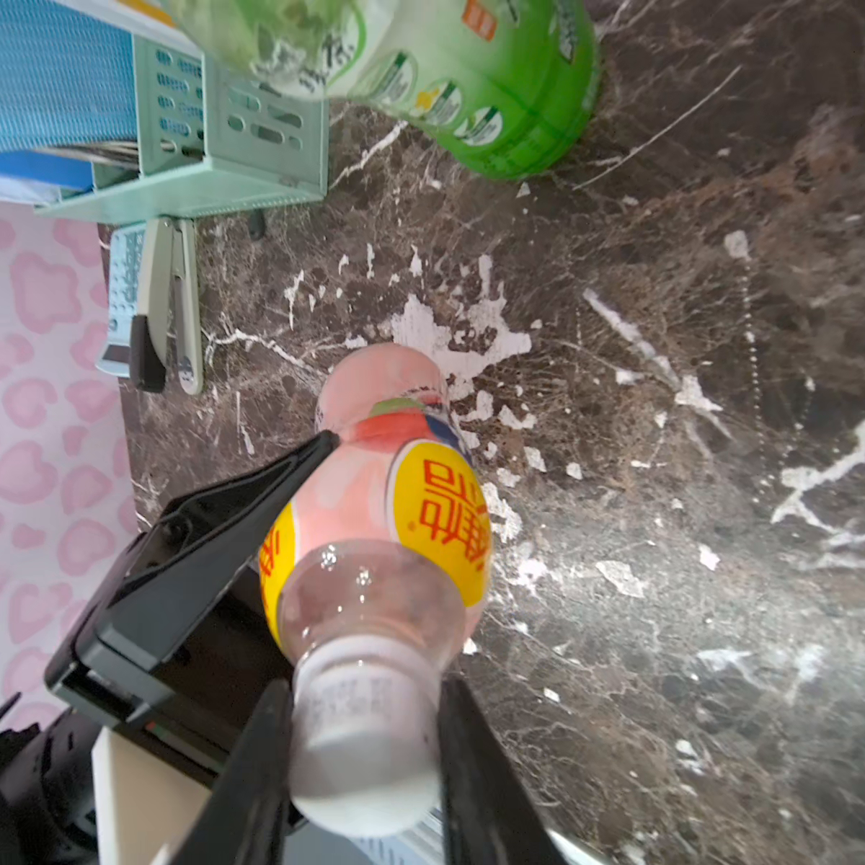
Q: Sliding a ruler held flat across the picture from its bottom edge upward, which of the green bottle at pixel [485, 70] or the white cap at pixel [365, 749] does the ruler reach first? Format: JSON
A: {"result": "the white cap"}
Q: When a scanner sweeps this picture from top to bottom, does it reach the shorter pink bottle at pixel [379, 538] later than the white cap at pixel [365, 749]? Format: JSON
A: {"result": "no"}
